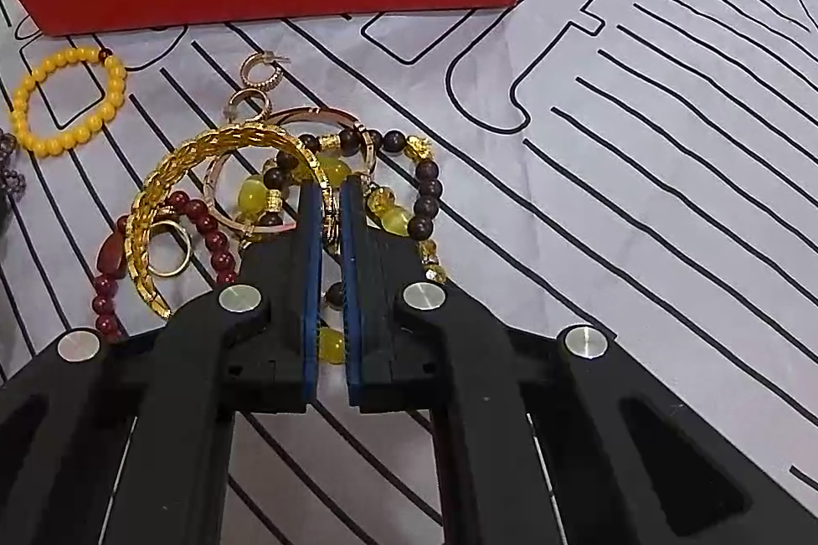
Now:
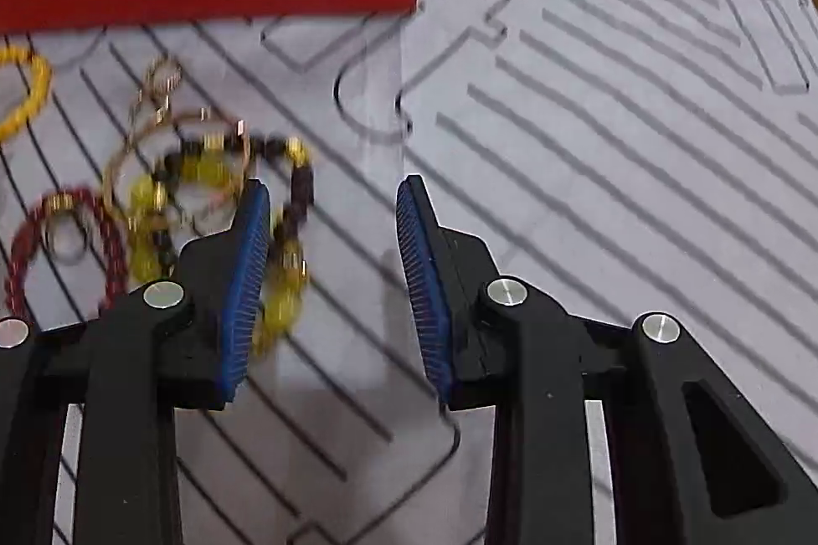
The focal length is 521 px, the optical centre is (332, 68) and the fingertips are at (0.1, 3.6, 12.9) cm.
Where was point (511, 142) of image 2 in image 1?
[623, 131]
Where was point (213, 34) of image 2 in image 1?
[308, 30]
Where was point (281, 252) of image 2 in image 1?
[417, 251]
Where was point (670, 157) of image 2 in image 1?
[763, 138]
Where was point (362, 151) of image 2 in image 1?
[482, 145]
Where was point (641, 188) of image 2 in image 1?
[741, 170]
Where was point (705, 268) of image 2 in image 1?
[802, 242]
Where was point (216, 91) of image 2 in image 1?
[320, 87]
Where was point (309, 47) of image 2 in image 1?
[414, 40]
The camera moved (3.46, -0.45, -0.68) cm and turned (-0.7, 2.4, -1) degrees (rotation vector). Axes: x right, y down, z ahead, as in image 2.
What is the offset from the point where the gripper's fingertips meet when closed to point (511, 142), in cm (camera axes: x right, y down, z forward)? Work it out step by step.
Match in image 1: (623, 131)
Lens distortion: too large to triangulate
Depth ≈ 18.0 cm
Right of the camera ≈ 6.5 cm
Down from the camera ≈ 2.7 cm
Offset = (right, down, depth) - fingertips = (6.5, 2.7, 18.0) - (0.1, 3.6, 12.9) = (6.4, -0.9, 5.1) cm
Would closing now pinch that exact spot? no
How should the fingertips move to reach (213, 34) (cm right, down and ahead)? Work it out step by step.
Match in image 1: (308, 30)
Lens distortion: small
Corrected for the turn = (308, 30) rotated by (0.7, -2.4, 1) degrees = (287, 23)
Shift in x = 287 - 213 = 74 px
Pixels from centre = 287 - 332 = -45 px
Depth = (focal length · move right - pixels from centre · move ahead) / shift = (521 · 3.46 - (-45) · (-0.68)) / 74 = (1802.66 - 30.6) / 74 = 1772.06 / 74 = 23.9 cm
Right of the camera = (x - centre x) · depth / focal length = (213 - 332) · 23.9 / 521 = -5.5 cm
Down from the camera = (y - centre y) · depth / focal length = (34 - 68) · 23.9 / 521 = -1.6 cm
Offset = (right, down, depth) - fingertips = (-5.5, -1.6, 23.9) - (0.1, 3.6, 12.9) = (-5.6, -5.2, 11.0) cm
Would closing now pinch that exact spot? no
